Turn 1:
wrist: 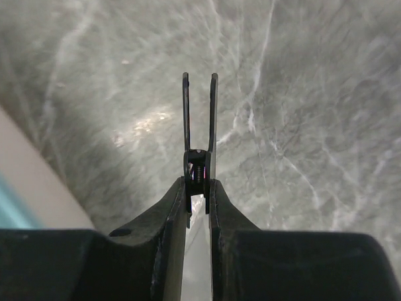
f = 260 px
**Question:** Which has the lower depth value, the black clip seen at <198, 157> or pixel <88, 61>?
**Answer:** black clip seen at <198, 157>

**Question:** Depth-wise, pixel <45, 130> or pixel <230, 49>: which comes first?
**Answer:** pixel <230, 49>

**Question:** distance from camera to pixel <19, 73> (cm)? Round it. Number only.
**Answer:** 28

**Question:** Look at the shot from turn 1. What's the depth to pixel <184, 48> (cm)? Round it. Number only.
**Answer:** 25

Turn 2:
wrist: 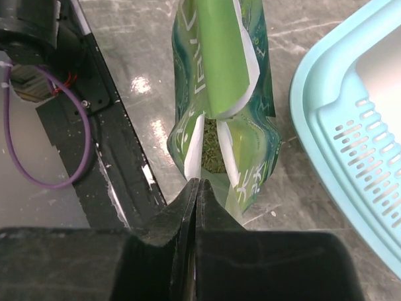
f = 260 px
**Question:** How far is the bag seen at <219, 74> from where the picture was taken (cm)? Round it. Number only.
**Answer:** 10

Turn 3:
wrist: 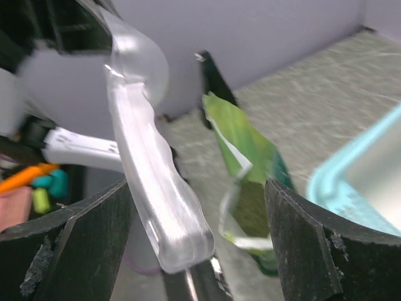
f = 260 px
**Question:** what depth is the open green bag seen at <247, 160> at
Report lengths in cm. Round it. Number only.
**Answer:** 31

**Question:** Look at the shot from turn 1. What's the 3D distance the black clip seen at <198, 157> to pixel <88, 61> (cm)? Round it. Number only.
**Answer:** 18

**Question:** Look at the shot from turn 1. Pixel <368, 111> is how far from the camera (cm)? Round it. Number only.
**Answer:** 23

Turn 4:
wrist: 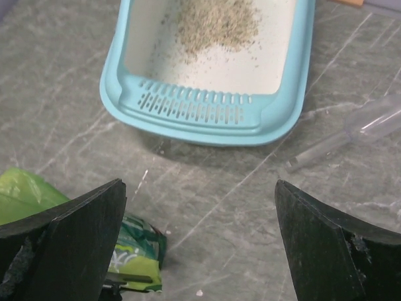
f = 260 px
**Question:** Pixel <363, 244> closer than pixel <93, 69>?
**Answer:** yes

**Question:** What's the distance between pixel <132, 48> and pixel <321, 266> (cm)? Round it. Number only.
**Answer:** 45

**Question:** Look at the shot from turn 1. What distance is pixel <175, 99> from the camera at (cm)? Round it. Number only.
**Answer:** 26

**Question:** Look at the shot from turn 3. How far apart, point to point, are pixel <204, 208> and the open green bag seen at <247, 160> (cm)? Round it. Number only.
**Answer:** 32

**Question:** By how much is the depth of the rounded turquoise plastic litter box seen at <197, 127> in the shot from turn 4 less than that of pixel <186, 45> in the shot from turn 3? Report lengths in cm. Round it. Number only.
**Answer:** 34

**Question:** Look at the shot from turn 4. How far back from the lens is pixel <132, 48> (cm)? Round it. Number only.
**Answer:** 44

